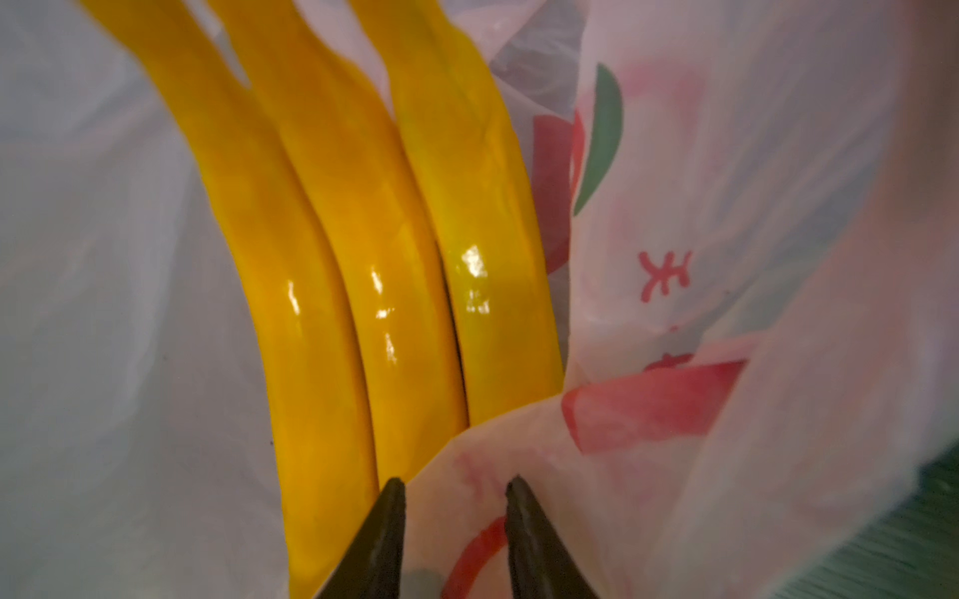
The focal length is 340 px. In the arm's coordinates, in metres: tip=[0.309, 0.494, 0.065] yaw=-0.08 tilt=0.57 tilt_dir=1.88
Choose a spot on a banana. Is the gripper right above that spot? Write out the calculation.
Banana: at (461, 144)
Where the gripper would land: (480, 438)
Offset right in the picture: about 0.000 m
Offset up in the picture: about 0.100 m
Picture right, in the arm's axes = (cos(yaw), sin(yaw)) = (cos(-0.08), sin(-0.08)) = (0.997, -0.080)
Picture up, in the arm's axes = (-sin(yaw), cos(yaw)) = (0.080, 0.997)
Move = offset right * picture right + offset up * picture up = 0.000 * (0.997, -0.080) + 0.100 * (0.080, 0.997) = (0.008, 0.100) m
Goal = tip + move = (0.309, 0.494) + (0.008, 0.100) = (0.317, 0.594) m
Length of the move = sqrt(0.008^2 + 0.100^2) = 0.100 m
Lined up (within 0.02 m)? 0.100 >= 0.02, so no
